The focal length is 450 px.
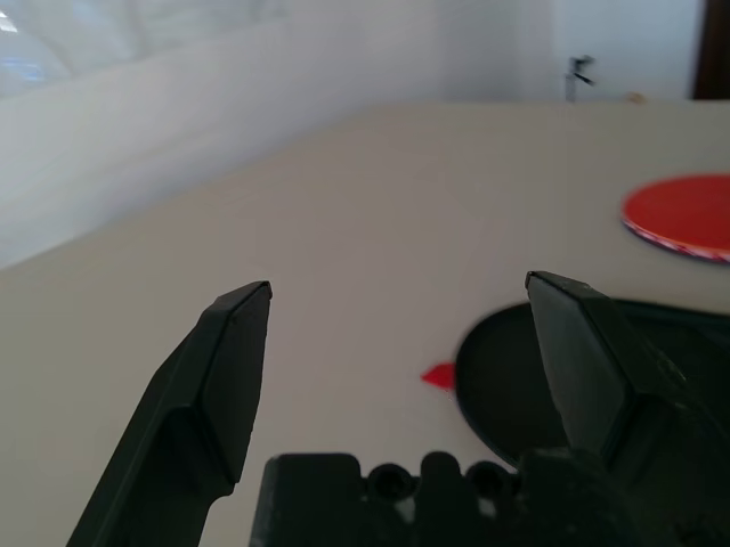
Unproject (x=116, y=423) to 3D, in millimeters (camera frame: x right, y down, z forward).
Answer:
(-208, 122, 372)

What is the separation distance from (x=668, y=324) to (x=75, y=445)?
471 mm

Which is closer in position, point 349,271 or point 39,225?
point 349,271

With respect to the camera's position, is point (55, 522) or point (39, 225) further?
point (39, 225)

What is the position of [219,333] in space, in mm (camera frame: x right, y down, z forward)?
(-30, 12, 92)

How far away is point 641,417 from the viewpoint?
0.073 meters

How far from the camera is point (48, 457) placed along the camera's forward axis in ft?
1.158

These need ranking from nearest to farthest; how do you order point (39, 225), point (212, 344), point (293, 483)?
point (293, 483) → point (212, 344) → point (39, 225)

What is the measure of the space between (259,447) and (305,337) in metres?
0.121

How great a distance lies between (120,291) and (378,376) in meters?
0.397

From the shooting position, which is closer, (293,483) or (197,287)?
(293,483)

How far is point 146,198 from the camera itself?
3.023 feet

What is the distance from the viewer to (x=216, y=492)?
87 mm

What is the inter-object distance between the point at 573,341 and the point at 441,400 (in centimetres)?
24.8

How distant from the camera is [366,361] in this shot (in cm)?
38.1

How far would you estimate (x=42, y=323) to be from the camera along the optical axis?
54.5 cm

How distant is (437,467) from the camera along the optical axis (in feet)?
0.205

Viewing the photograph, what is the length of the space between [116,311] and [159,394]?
52.6 cm

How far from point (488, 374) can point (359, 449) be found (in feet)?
0.344

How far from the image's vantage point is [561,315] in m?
0.100

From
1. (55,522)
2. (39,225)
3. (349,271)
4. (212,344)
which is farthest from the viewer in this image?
(39,225)

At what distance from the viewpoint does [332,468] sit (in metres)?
0.064

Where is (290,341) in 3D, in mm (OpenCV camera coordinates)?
(-71, 61, 423)
